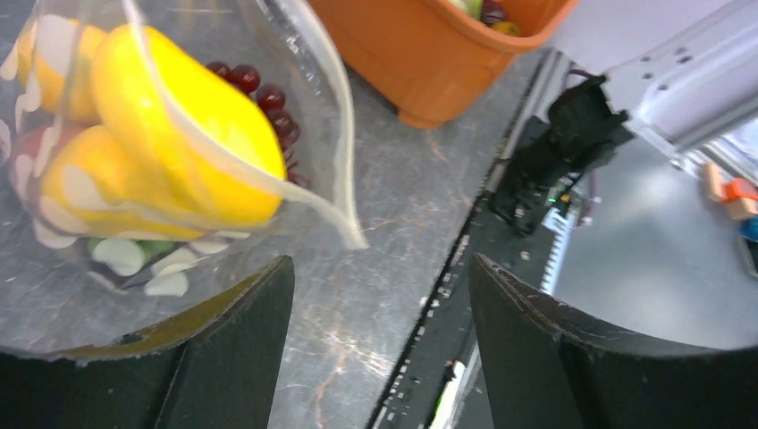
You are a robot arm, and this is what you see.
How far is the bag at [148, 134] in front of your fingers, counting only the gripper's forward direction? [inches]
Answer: 2.1 inches
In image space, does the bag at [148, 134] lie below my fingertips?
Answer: No
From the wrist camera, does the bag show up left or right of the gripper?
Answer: Left
